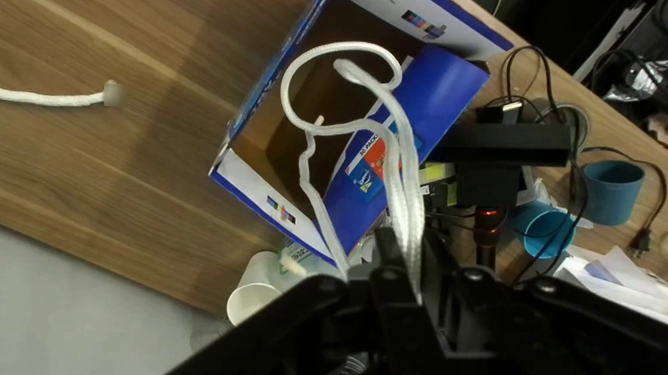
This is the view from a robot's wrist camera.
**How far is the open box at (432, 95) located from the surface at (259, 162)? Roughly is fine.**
Close to 28 centimeters.

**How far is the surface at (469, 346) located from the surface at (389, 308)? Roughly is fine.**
Close to 3 centimeters.

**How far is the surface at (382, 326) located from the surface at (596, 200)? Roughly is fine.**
Close to 69 centimeters.

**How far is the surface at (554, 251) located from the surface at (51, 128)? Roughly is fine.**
Close to 74 centimeters.

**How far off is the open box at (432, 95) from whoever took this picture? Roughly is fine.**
Approximately 41 centimeters.

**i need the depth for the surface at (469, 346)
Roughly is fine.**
That's 11 centimeters.

